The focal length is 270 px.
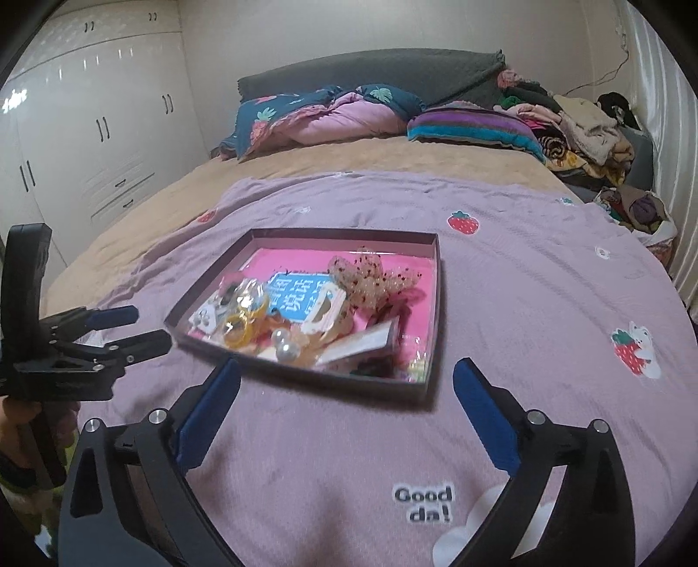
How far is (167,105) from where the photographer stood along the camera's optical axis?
5.627 feet

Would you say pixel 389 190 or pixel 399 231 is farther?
pixel 389 190

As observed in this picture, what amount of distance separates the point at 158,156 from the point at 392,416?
2.757 m

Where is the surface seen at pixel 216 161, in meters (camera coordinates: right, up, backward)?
(-0.848, 0.820, -1.461)

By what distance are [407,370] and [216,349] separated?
7.44 inches

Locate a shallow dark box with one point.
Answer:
(430, 305)

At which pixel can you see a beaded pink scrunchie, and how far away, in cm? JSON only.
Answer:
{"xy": [371, 275], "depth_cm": 30.7}

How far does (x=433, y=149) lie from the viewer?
89.1 cm

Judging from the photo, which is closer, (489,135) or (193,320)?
(193,320)

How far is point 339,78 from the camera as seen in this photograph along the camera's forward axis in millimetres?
1556

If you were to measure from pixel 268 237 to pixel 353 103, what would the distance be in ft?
3.626

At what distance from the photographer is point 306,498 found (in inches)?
6.08

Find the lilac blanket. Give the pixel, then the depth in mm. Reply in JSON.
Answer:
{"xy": [545, 305], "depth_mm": 258}

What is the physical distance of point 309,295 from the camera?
0.328 meters

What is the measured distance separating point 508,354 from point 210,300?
36.2 cm

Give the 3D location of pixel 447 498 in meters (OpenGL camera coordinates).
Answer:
(0.075, -0.156, -0.141)

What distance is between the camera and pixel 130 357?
5.04 inches

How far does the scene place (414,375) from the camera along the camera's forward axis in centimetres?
23.0

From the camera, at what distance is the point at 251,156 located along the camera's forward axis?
126.7cm

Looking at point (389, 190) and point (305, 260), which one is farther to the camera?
point (389, 190)
